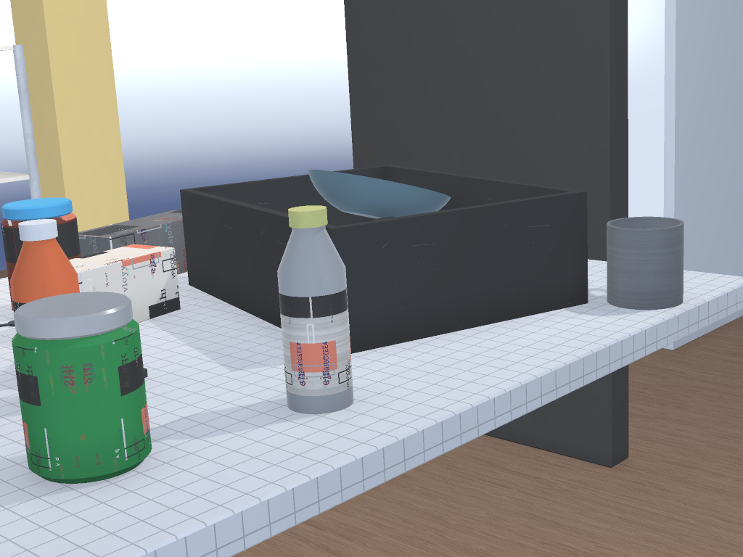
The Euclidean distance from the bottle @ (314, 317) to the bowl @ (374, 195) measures 393 mm.
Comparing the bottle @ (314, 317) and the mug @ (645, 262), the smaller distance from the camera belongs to the bottle.
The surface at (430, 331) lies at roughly 1033 mm from the camera.
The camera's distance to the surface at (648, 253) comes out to 1076 mm.
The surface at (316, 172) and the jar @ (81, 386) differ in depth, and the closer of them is the jar @ (81, 386).
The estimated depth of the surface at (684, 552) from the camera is 2221 mm.
